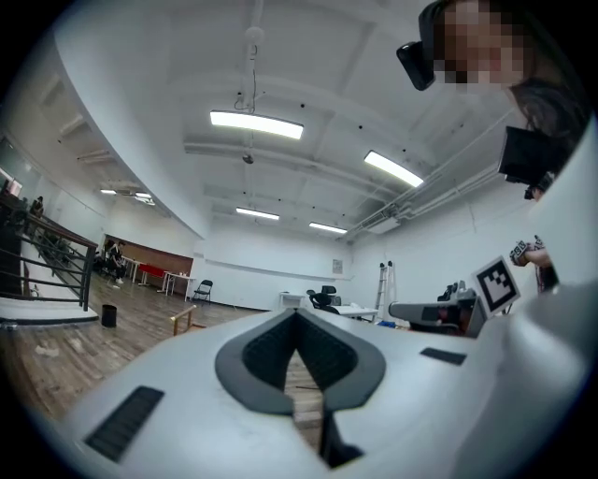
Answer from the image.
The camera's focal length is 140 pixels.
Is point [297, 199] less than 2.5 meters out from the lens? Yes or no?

No

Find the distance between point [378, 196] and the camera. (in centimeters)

Point [378, 196] sits about 323.5 centimeters away.

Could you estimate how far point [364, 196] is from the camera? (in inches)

About 140.3 inches from the camera.

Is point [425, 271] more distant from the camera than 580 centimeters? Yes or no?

No

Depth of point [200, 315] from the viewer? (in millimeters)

Its depth is about 2721 millimeters.

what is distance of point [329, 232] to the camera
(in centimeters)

Somewhere near 541.0 centimeters.

